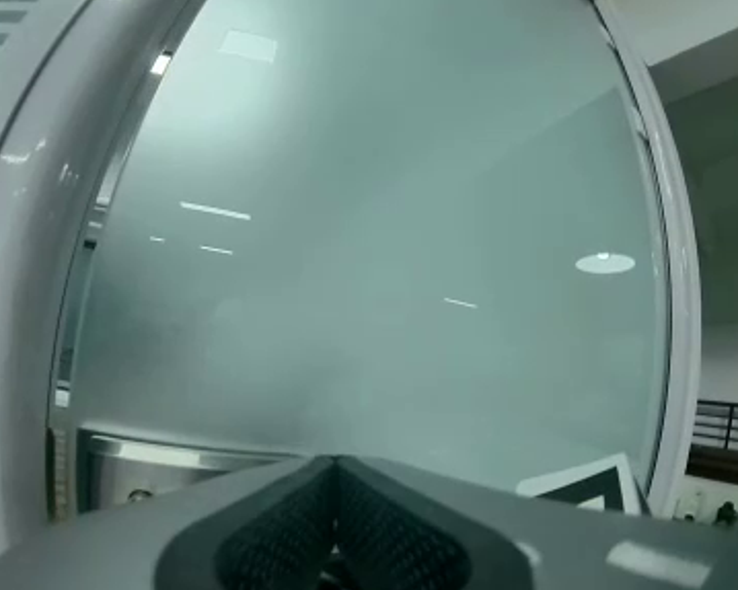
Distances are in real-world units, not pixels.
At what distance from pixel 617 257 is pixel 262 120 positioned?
1.584 feet

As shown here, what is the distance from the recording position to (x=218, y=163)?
0.168m

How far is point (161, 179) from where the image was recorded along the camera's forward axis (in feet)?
0.499

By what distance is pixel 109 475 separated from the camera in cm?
12.1

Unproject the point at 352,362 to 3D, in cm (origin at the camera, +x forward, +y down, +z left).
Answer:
(19.7, 4.4, 1.0)

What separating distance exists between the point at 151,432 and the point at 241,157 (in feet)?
0.569

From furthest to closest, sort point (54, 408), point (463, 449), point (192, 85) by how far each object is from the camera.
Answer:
point (463, 449)
point (192, 85)
point (54, 408)

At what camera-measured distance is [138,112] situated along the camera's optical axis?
0.467 feet

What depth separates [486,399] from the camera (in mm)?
248

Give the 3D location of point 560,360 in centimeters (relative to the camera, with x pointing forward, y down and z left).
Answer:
(30.0, 6.7, -20.3)

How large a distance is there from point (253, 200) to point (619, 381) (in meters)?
0.503

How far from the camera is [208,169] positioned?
0.542ft

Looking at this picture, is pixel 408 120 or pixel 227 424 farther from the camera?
pixel 408 120

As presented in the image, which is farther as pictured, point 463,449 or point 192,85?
point 463,449

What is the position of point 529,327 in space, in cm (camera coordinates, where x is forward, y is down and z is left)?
(27.9, 3.0, -15.2)

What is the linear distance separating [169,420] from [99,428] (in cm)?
4.1

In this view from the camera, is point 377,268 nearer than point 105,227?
No

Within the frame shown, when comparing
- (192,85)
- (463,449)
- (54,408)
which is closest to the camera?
(54,408)

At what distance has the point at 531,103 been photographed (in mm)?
327

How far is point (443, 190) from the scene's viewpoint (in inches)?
9.58

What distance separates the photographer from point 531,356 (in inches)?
10.93

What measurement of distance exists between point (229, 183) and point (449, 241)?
0.540 ft

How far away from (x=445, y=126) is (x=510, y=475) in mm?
325
